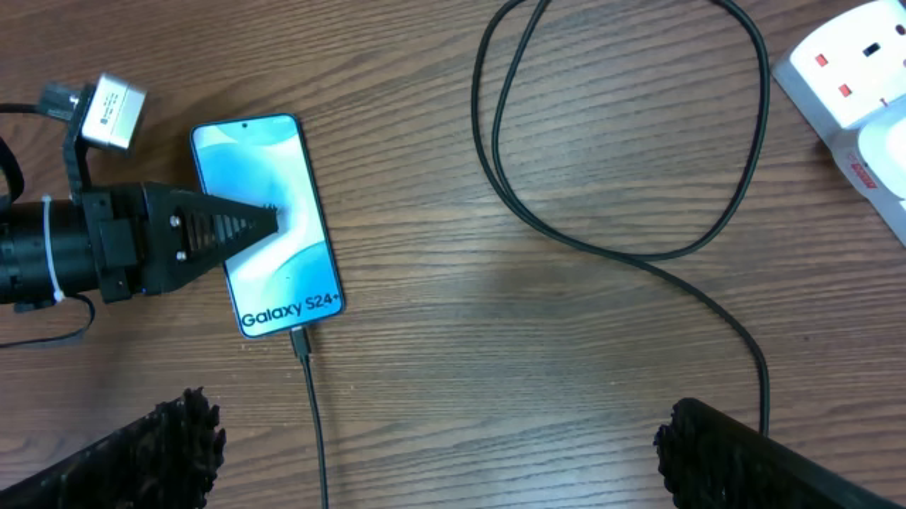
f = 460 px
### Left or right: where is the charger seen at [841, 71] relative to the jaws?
Right.

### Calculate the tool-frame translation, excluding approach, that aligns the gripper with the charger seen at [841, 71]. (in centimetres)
Right 22.7 cm; up 5.7 cm.

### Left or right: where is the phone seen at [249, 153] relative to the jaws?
Left.

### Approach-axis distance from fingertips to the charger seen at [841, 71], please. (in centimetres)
About 21.4 cm.

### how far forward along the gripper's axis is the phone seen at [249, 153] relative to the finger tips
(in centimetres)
About 27.4 cm.

